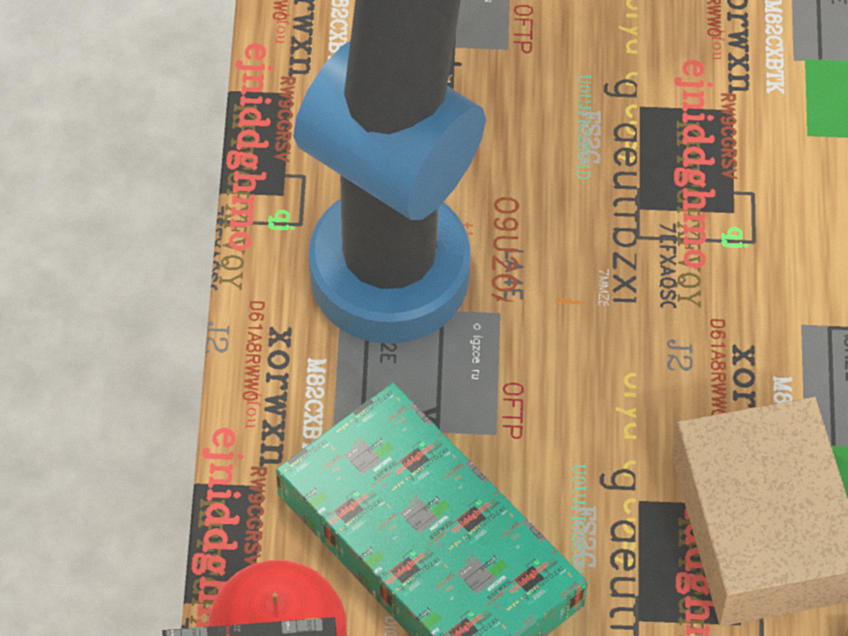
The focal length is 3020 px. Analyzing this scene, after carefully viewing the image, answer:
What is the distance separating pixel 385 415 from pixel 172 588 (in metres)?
1.015

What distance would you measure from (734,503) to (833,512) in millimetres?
59

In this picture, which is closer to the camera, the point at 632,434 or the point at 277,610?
the point at 277,610

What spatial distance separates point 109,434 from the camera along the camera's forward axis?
290.0cm

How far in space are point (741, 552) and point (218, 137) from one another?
4.540 ft

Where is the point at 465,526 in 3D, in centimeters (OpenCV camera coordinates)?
(2.5, 12.5, 180.7)

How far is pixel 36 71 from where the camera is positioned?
311.3 centimetres

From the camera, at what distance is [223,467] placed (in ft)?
6.120

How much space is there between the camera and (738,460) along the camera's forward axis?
1.820m

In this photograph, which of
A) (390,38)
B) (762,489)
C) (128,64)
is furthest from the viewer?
(128,64)

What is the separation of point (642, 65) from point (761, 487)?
34.8 centimetres

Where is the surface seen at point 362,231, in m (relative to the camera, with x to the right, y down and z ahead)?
(-0.037, -0.053, 1.841)

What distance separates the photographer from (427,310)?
1.886 m

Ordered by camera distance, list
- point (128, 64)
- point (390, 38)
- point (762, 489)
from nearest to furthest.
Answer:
point (390, 38) → point (762, 489) → point (128, 64)

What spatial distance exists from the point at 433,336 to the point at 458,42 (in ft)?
0.752

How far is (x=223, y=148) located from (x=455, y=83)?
0.161m

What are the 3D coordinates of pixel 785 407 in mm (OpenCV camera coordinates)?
(220, 55, 1839)

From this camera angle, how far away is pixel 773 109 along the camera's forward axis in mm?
2005

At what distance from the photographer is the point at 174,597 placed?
9.231ft

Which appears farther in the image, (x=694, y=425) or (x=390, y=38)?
(x=694, y=425)

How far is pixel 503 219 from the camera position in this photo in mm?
1959

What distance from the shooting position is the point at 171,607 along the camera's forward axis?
2.808 m

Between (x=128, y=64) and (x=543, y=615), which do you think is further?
(x=128, y=64)
